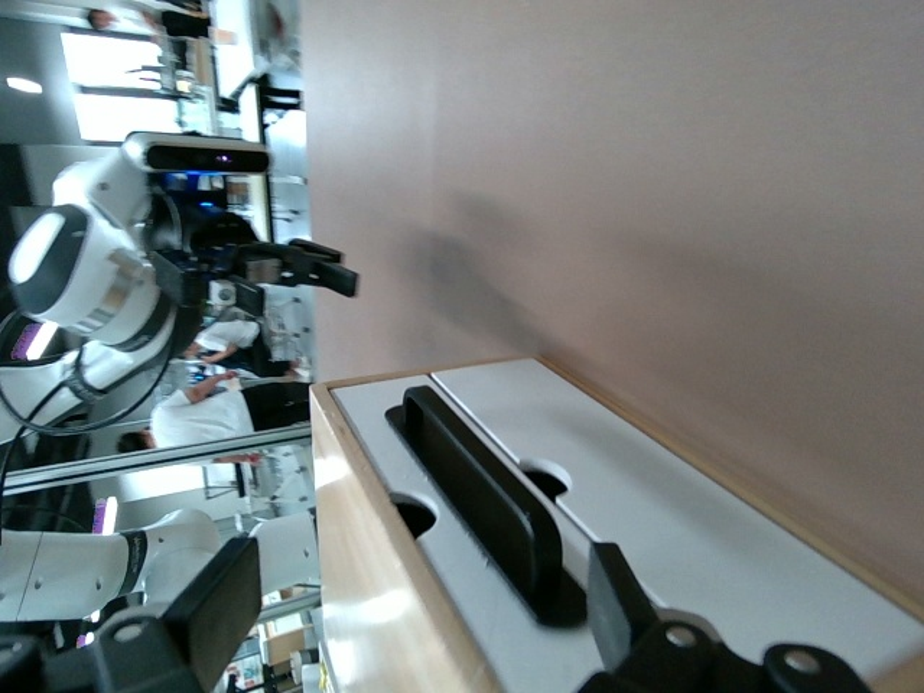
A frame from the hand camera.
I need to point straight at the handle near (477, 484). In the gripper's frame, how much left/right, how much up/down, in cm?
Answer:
The alignment correction needed for the handle near (477, 484) in gripper coordinates is 1.8 centimeters to the right and 2.5 centimeters down.
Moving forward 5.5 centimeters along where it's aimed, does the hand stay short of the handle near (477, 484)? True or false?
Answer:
true
